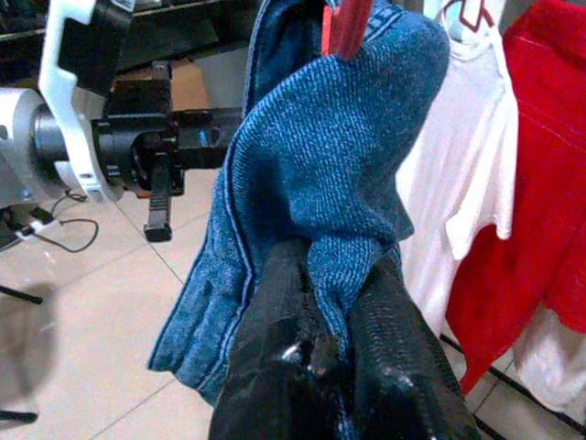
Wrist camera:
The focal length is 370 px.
How far away from the viewer does point (253, 119) sit? -> 2.9 inches.
Please report the distance between the lens and the jeans at (320, 174). -> 2.9 inches.
What's the depth of point (52, 401) in this frame? -> 36.0 inches.
